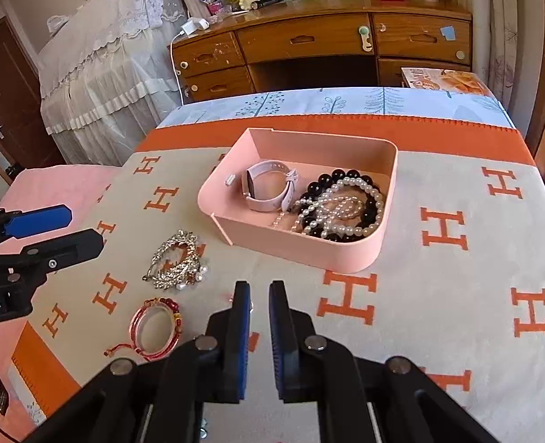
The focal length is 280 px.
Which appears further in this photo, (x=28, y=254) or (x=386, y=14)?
(x=386, y=14)

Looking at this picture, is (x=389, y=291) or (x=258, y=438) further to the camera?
(x=389, y=291)

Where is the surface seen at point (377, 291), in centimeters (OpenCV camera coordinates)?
(8.6, 5.7, 20.7)

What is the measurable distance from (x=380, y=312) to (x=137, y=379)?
7.18 inches

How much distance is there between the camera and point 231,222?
9.31 inches

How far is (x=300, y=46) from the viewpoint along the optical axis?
2.683 ft

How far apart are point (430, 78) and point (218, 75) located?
0.82 meters

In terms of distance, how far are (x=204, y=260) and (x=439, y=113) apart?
37.0 centimetres

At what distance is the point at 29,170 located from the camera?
119.8 centimetres

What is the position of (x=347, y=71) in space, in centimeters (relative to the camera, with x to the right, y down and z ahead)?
(29.4, -57.4, 92.0)

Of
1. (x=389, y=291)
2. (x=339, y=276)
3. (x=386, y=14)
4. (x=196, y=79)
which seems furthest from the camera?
(x=196, y=79)

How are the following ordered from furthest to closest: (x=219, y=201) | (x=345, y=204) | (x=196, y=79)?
(x=196, y=79) → (x=219, y=201) → (x=345, y=204)

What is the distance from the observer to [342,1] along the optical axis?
74.6cm

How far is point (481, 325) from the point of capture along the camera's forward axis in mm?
159

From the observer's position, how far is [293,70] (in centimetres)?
105.2

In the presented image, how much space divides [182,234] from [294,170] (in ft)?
0.47

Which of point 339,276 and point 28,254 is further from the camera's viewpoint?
point 339,276

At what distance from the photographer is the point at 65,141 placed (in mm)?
1653

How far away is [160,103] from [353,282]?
124.7cm

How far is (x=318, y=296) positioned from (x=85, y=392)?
0.627 feet

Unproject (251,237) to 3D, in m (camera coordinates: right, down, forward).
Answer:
(-0.019, 0.014, 0.242)

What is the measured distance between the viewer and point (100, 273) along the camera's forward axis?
11.91 inches

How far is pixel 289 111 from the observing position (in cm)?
41.5
